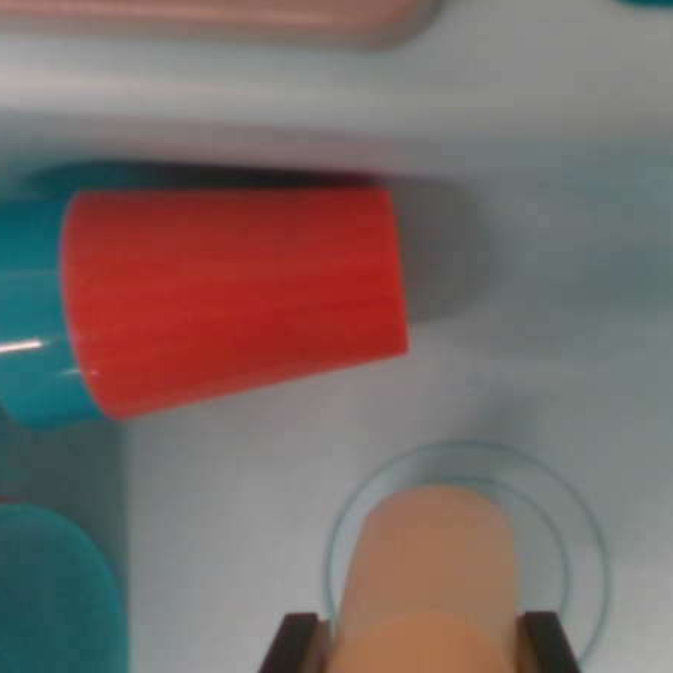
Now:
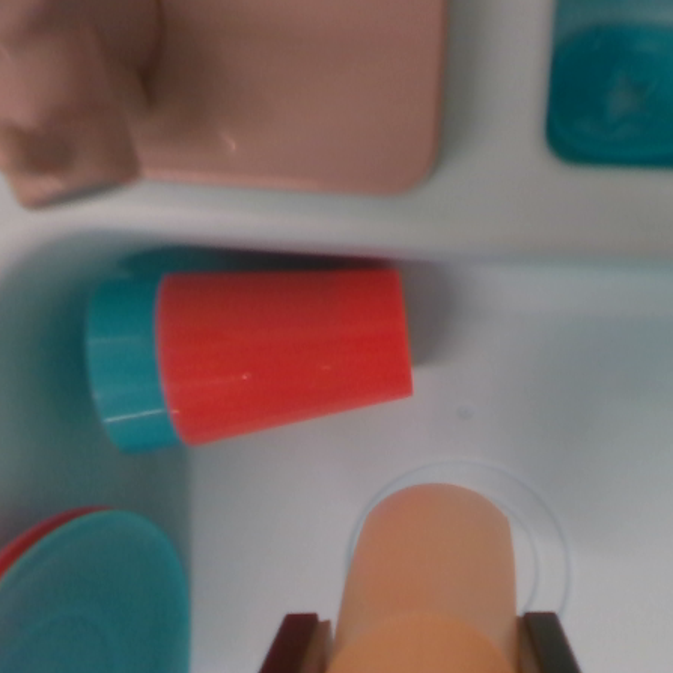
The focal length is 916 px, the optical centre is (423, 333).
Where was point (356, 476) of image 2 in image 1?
[339, 462]
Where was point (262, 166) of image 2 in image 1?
out of view
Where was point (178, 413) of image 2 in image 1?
[95, 375]
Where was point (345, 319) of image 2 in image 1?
[318, 251]
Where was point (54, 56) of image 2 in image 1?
out of view
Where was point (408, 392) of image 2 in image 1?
[402, 350]
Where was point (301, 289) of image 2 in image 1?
[261, 212]
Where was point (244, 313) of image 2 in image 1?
[183, 242]
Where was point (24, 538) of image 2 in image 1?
out of view
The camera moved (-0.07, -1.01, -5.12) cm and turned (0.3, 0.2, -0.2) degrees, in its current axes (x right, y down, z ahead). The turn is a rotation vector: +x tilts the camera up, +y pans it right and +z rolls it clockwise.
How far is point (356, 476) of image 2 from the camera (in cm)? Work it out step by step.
Match in image 1: (339, 462)
Lens distortion: small
Without the rotation = (339, 462) rotated by (-0.3, -0.2, 0.2) degrees = (335, 467)
Shift in x = 335 - 356 = -21 px
Pixels from centre = 335 - 423 = -88 px
Depth = (focal length · move right - pixels from centre · move ahead) / shift = (916 · (-0.07) - (-88) · (-5.12)) / (-21) = (-64.12 - 450.56) / (-21) = -514.68 / (-21) = 24.5 cm
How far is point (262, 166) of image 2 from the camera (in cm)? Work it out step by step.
Match in image 1: out of view, so can't triangulate
Depth by eye ≈ 15.8 cm
